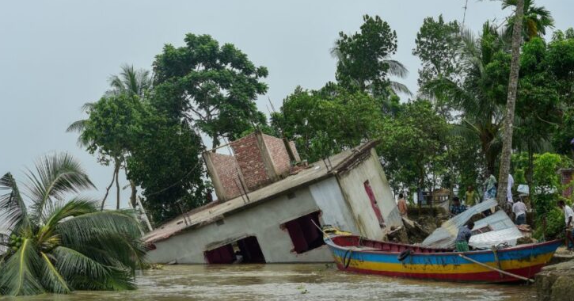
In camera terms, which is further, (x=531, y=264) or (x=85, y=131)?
(x=85, y=131)

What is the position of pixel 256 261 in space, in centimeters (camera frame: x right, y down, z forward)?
(-111, 399, 3079)

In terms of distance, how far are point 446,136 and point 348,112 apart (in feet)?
16.7

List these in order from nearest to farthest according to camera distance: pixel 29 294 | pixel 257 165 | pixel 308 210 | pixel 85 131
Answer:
pixel 29 294, pixel 308 210, pixel 257 165, pixel 85 131

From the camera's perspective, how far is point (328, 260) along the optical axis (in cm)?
2797

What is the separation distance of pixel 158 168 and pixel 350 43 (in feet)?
64.8

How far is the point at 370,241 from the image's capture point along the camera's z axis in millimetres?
24876

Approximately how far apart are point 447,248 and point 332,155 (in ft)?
65.8

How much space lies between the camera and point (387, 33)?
55868 mm

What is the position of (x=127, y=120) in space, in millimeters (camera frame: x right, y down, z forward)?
(-8358, -1601, 45082)

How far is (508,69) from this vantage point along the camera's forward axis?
1138 inches

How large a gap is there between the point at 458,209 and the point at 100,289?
15864mm

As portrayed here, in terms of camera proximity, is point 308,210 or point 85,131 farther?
point 85,131

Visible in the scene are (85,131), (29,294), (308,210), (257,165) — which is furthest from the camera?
(85,131)

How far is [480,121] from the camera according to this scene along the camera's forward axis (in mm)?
36091

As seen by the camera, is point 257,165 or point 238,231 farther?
point 257,165

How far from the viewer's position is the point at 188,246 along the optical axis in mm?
29611

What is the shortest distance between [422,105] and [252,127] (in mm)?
9557

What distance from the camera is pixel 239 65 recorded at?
5125 cm

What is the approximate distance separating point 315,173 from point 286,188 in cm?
249

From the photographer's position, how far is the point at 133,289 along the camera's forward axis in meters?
20.4

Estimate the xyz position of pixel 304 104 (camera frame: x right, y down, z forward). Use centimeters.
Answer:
(93, -242, 4568)

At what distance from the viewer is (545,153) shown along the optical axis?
124 ft
